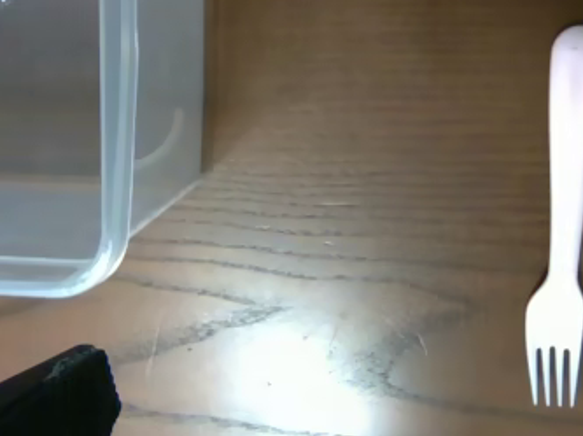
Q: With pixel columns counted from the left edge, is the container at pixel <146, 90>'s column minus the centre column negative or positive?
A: negative
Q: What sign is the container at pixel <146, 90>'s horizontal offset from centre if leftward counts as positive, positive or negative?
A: positive
